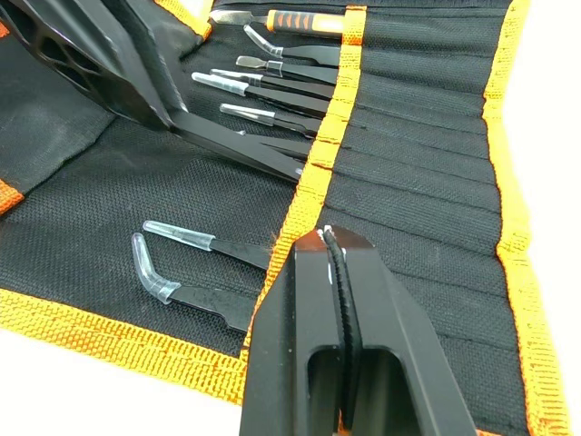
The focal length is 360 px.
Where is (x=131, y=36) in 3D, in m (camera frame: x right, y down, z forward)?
(-0.050, -0.056, 0.110)

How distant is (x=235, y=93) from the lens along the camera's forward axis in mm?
154

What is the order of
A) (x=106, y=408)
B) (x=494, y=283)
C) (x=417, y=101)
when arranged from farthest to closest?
1. (x=417, y=101)
2. (x=494, y=283)
3. (x=106, y=408)

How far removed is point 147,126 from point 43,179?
3.9cm

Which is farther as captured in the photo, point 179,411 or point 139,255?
point 139,255

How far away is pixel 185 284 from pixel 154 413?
0.033m

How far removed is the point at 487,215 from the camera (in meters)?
0.116

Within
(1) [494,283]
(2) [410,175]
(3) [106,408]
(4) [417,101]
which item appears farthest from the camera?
(4) [417,101]

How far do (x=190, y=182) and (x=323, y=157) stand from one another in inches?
1.89

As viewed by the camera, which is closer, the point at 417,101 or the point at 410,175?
the point at 410,175

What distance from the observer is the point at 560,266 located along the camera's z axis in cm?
10.5

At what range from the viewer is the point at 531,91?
170 mm

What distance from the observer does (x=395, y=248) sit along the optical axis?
0.110 meters

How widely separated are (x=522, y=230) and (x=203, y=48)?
167mm

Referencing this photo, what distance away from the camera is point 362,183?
0.122 meters

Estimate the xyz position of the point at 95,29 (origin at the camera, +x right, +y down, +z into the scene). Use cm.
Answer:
(-5.6, -5.3, 10.0)

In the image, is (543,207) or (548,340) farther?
(543,207)

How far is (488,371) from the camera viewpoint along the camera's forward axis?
87 mm

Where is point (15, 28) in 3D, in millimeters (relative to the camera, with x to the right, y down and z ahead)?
(-84, -57, 106)

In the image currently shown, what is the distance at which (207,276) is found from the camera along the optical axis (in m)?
0.103

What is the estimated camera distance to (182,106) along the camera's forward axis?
4.91 inches

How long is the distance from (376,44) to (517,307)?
128 millimetres

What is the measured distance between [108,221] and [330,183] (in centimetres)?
7.5
